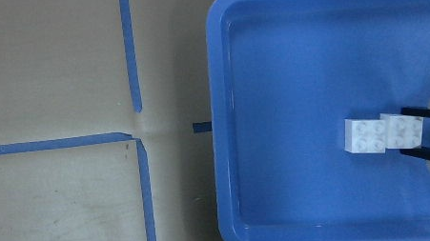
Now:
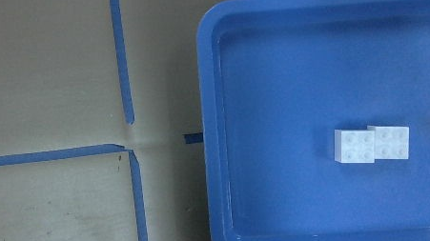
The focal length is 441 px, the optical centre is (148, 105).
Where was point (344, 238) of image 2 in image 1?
[354, 229]
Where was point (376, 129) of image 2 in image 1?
[388, 118]
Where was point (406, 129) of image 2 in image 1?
[420, 118]
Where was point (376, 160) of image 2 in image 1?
[387, 150]
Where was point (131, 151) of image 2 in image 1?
[138, 140]
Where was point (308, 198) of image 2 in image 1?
[317, 188]
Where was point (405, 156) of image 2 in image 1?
[418, 146]
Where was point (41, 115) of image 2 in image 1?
[48, 103]
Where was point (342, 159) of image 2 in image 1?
[353, 149]
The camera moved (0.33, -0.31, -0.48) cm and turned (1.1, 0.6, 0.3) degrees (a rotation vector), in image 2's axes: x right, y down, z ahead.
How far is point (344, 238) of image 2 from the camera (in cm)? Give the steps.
In image 1: (354, 229)
Lens distortion: small
Without the rotation = (354, 229) rotated by (-1.1, -0.6, -0.3) degrees = (350, 236)
Shift in x = 350 - 344 = 6 px, too small to triangulate
Estimated depth ≈ 44.9 cm
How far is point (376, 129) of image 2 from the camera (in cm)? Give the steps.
In image 1: (388, 118)
Lens distortion: small
Without the rotation = (388, 118) rotated by (-1.1, -0.6, -0.3) degrees = (382, 125)
Shift in x = 382 - 376 = 6 px, too small to triangulate
Estimated depth ≈ 43.6 cm
